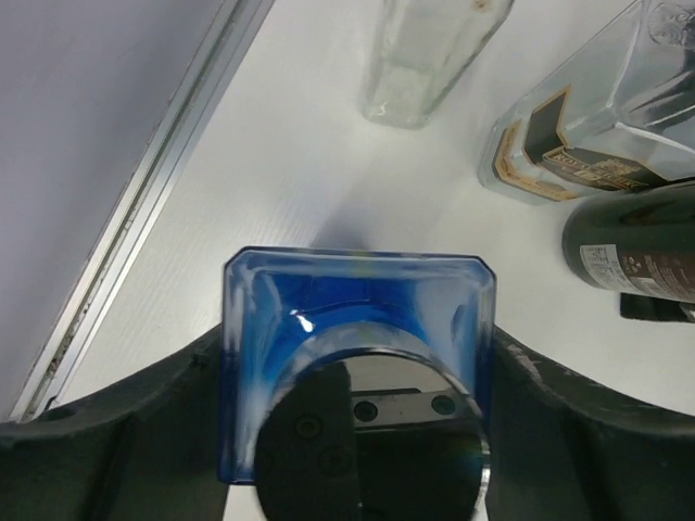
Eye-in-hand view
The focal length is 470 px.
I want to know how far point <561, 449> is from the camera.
Approximately 0.07 m

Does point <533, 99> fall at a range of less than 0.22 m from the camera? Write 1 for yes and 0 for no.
0

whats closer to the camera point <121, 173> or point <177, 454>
Point <177, 454>

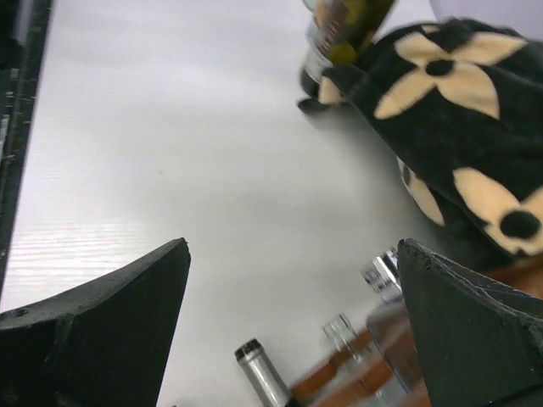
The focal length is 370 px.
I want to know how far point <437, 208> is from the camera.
Approximately 0.40 m

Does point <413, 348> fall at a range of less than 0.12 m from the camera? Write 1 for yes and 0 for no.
0

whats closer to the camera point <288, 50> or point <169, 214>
Point <169, 214>

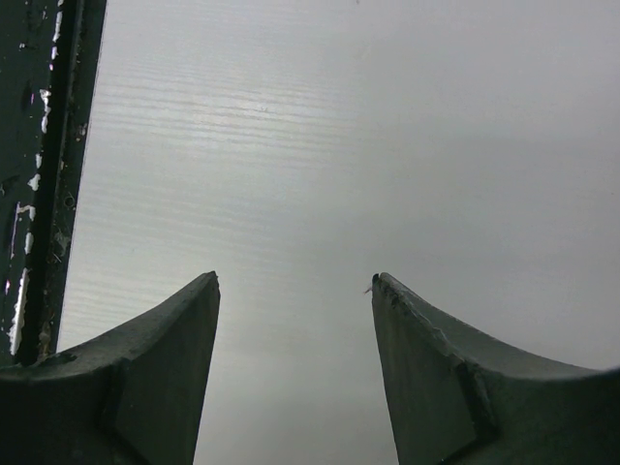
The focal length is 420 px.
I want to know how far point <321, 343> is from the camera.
Approximately 0.24 m

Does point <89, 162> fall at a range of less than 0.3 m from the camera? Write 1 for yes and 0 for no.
1

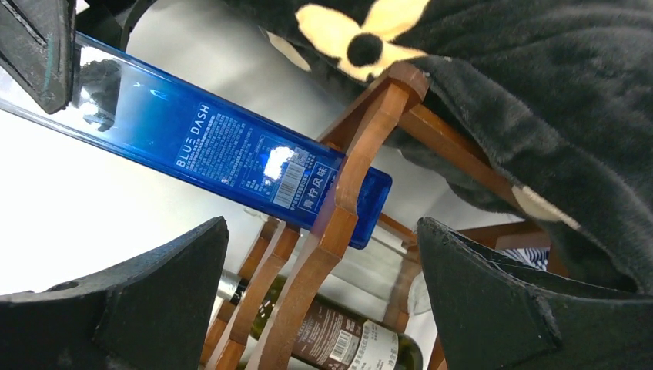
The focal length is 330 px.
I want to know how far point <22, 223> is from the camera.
Approximately 0.34 m

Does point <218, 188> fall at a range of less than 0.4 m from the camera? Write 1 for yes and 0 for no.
1

